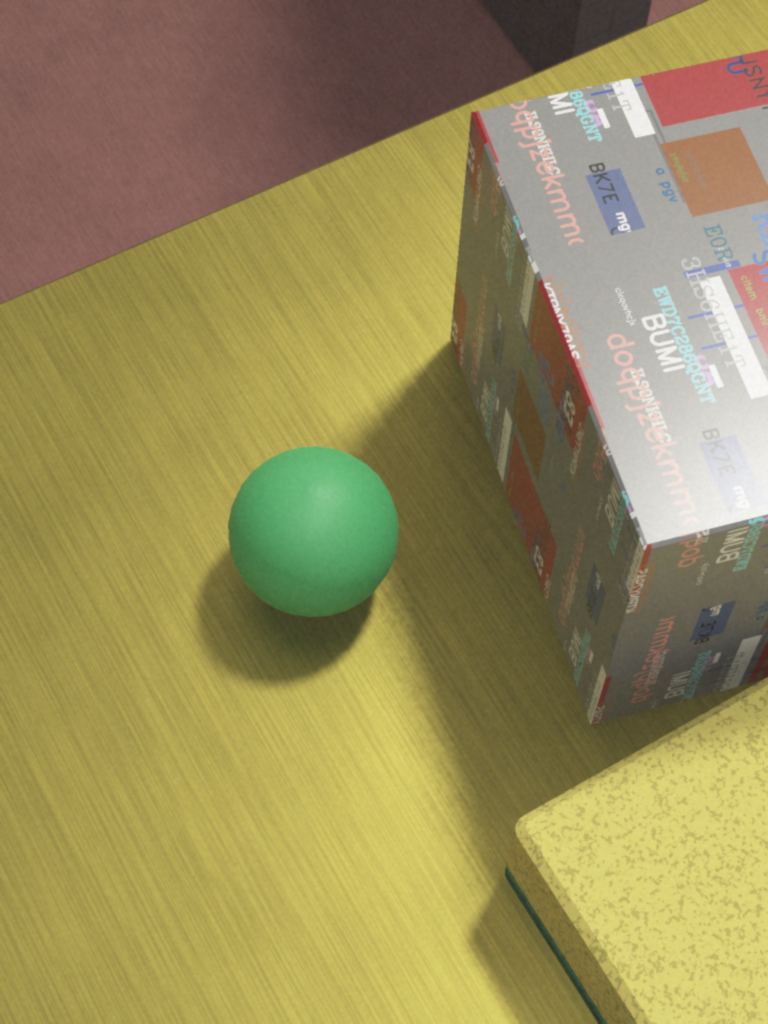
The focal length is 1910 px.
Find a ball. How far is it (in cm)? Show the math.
Pixel: (313, 531)
Edge pixels: (237, 569), (389, 493)
Size in the image = sqrt((389 - 237)^2 + (569 - 493)^2) = 170 px
Physical size: about 3.9 cm
Distance from the camera = focal length * physical size / size in the image = 1910 * 3.9 / 170 = 43.8 cm
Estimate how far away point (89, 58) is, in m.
1.629
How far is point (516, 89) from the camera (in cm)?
53.8
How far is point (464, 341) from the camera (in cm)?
48.0
